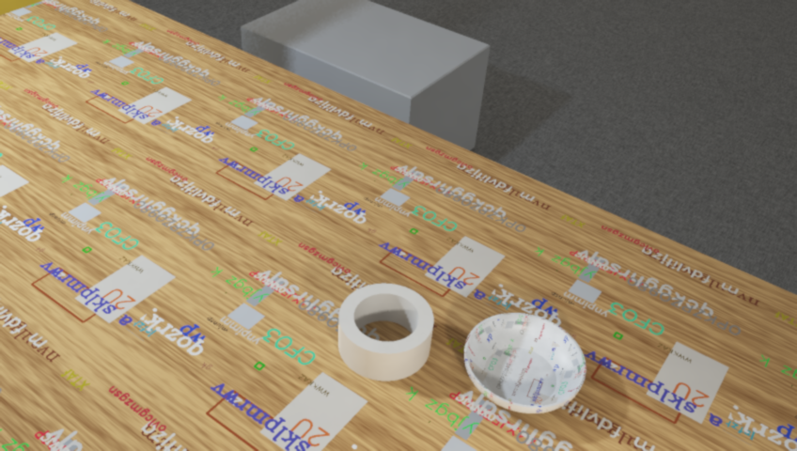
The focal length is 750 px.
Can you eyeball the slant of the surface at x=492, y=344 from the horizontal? Approx. 34 deg.
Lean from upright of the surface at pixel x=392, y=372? Approx. 0 deg.
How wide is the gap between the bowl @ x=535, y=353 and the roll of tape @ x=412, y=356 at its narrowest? Approx. 0.040 meters.
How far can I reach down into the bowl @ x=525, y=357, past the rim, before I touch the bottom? Approx. 0.032 meters.
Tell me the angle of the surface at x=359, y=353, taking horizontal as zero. Approx. 90 deg.
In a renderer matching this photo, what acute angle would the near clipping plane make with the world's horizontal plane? Approx. 50 deg.
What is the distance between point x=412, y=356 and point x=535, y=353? Approx. 0.159 meters.
